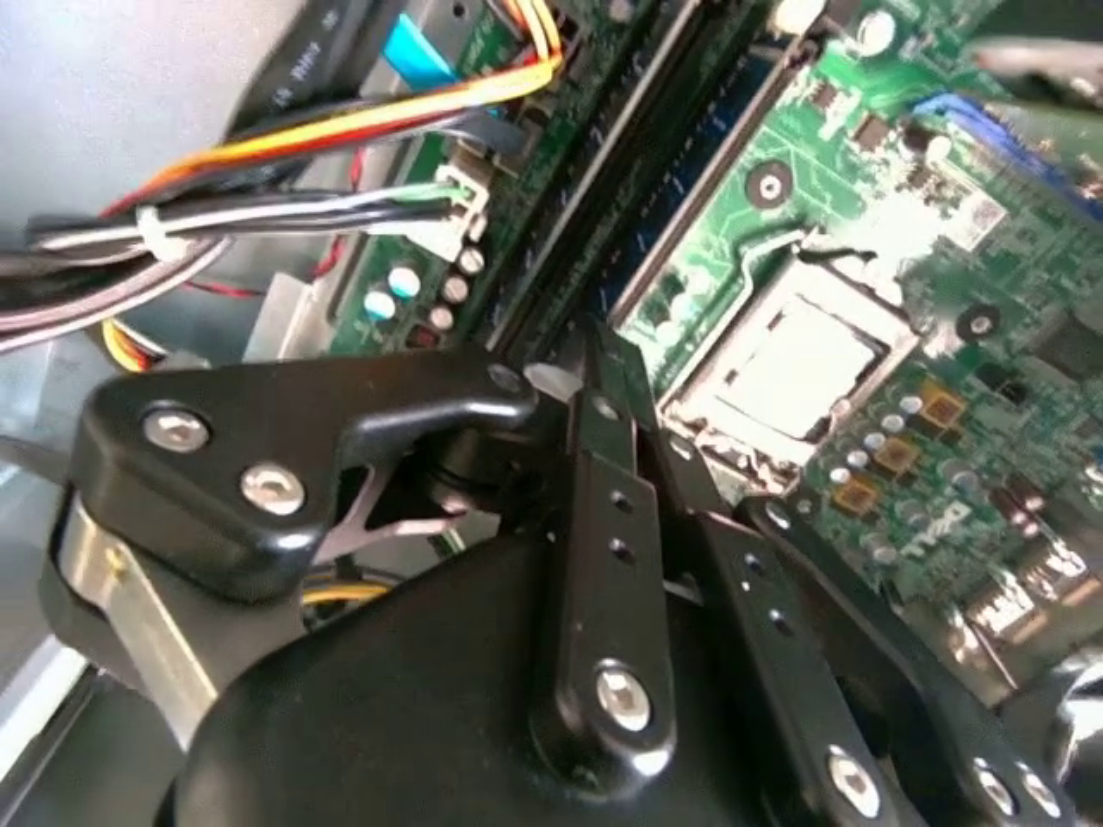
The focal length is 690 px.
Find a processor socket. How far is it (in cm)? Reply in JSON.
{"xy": [817, 343], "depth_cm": 18.7}
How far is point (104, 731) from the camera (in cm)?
20.8
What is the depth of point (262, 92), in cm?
11.2
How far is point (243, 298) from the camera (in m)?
0.20
